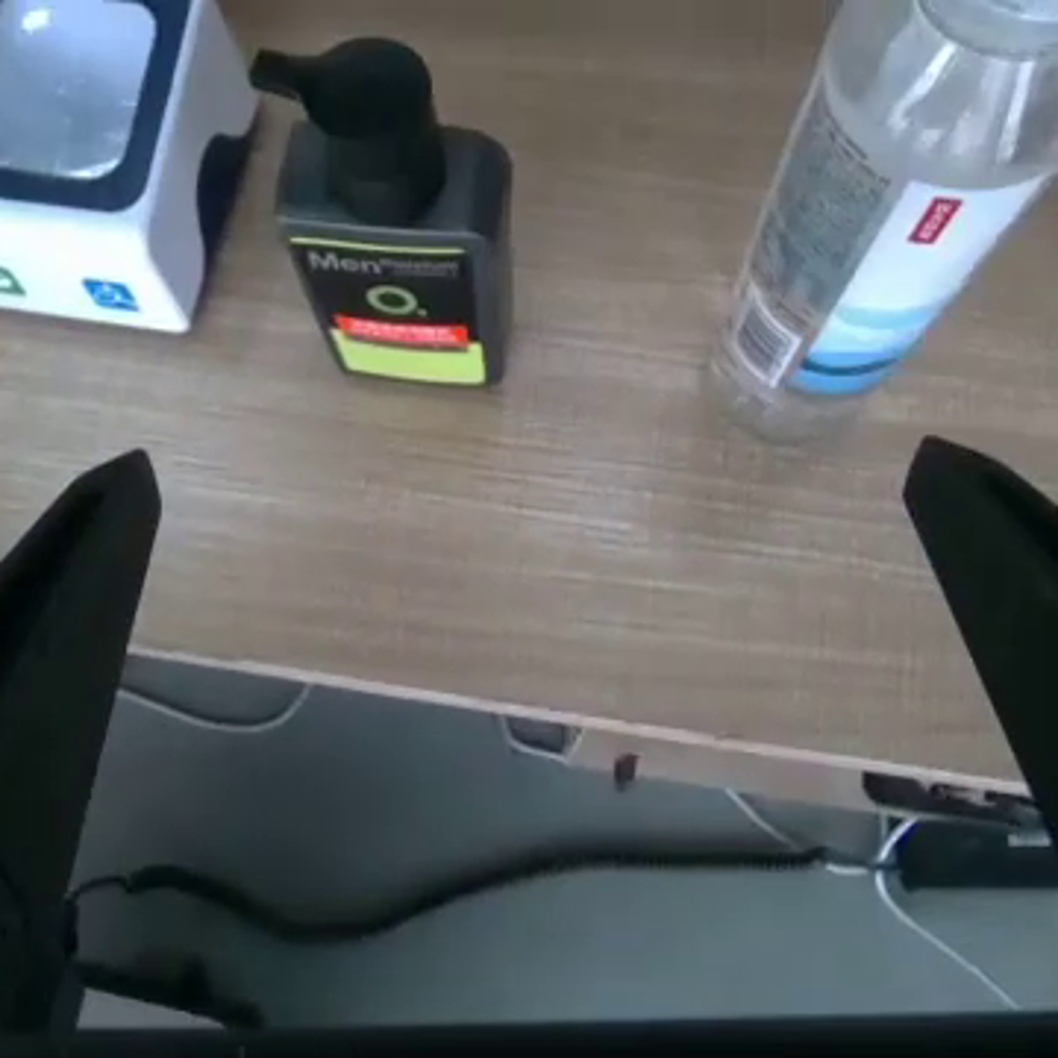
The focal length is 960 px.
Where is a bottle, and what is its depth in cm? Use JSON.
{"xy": [962, 89], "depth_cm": 18.2}
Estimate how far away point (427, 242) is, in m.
0.265
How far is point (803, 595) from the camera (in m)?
0.331
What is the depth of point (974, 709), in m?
0.316
